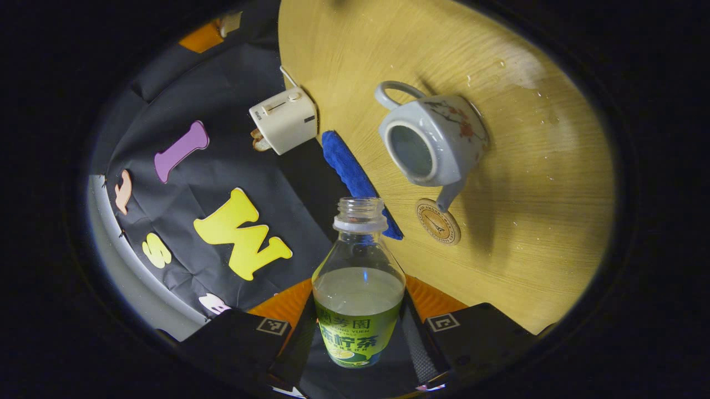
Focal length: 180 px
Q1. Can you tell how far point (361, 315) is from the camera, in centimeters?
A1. The depth is 8.0 centimeters.

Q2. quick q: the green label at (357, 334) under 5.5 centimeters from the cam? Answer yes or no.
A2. no

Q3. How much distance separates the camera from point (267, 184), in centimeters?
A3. It's roughly 51.3 centimeters from the lens.

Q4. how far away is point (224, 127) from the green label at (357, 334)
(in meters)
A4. Straight line: 0.690 meters.

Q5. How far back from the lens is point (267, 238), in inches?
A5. 20.8 inches from the camera.

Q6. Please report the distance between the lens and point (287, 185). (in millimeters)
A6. It's roughly 531 millimeters from the lens.

